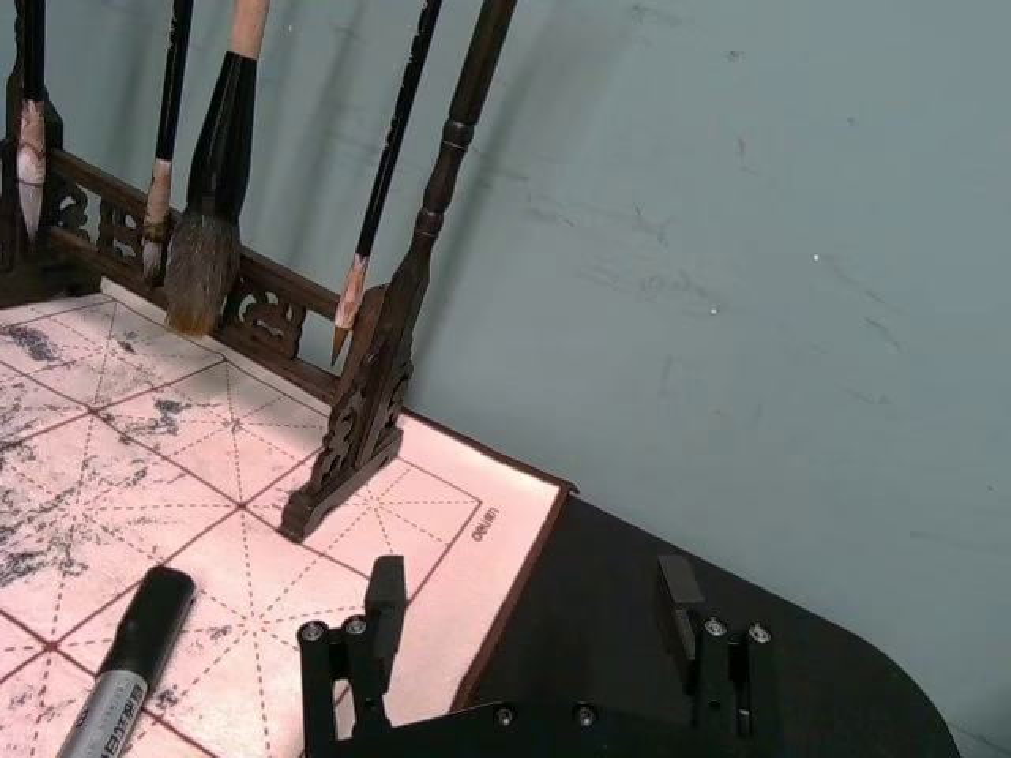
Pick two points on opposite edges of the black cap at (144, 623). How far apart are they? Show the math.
Actual span ≈ 2.1 cm
Edges: (124, 615), (176, 638)
Apparent span = √((176 - 124)² + (638 - 615)²) = 57 px
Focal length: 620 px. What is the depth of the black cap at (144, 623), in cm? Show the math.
Depth = focal length · actual span / apparent span = 620 · 2.1 / 57 = 22.8 cm
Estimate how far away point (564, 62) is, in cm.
35.7
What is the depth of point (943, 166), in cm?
32.1
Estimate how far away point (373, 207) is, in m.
0.283
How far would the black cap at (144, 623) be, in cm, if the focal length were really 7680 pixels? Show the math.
Depth = focal length · actual span / apparent span = 7680 · 2.1 / 57 = 282.9 cm
